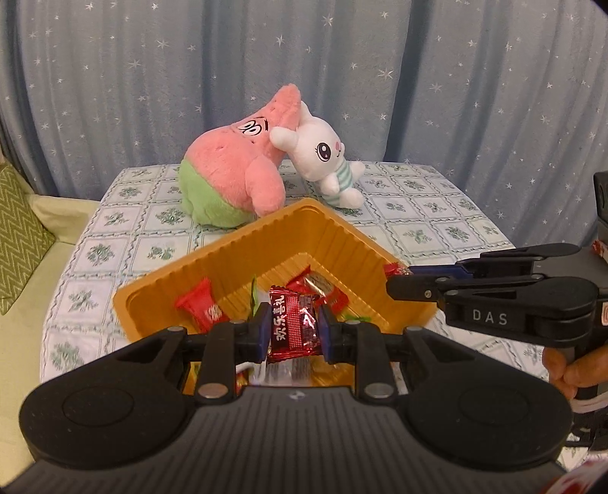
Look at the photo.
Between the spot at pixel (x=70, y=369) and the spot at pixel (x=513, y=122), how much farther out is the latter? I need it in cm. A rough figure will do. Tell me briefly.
39 cm farther.
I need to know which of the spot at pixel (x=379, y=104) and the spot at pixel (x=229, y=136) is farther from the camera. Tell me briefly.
Looks like the spot at pixel (x=379, y=104).
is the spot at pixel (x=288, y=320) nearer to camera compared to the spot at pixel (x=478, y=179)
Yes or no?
yes
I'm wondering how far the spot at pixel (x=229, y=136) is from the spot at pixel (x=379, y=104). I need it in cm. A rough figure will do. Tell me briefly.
About 38 cm.
